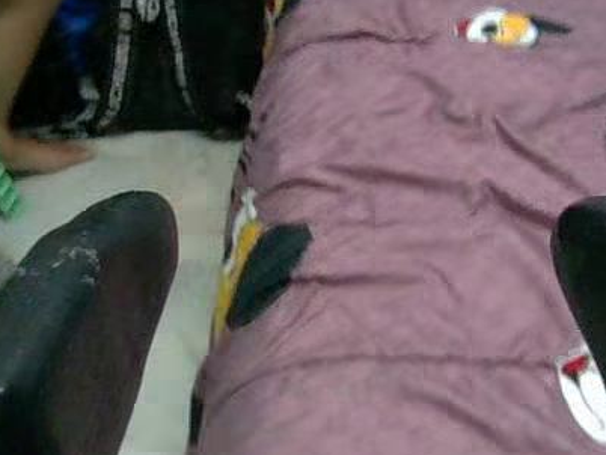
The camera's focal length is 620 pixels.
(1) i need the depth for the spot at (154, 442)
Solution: 80.1 cm
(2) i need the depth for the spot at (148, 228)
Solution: 9.1 cm
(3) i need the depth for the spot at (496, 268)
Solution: 43.9 cm
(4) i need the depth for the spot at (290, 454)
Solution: 36.5 cm
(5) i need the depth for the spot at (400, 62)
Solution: 64.0 cm
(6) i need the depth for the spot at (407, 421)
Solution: 36.8 cm
